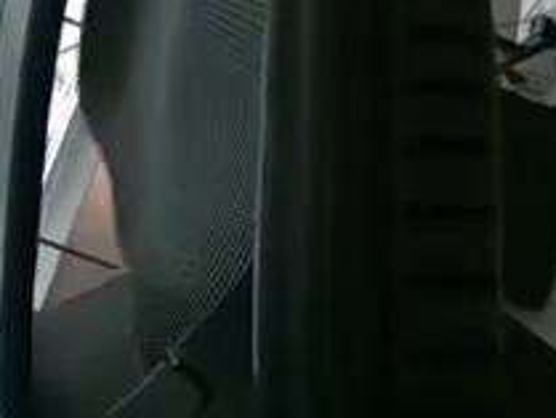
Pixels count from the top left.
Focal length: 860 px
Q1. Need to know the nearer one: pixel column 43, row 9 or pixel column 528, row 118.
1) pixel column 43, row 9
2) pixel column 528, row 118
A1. 1) pixel column 43, row 9

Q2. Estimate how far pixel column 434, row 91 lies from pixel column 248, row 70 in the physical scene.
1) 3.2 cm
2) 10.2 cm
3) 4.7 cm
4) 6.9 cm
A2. 1) 3.2 cm

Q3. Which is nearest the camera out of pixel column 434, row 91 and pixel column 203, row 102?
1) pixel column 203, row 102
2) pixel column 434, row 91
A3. 2) pixel column 434, row 91

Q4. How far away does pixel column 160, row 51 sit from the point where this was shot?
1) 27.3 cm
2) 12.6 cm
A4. 2) 12.6 cm

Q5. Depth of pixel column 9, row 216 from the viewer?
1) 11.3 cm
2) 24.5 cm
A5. 1) 11.3 cm

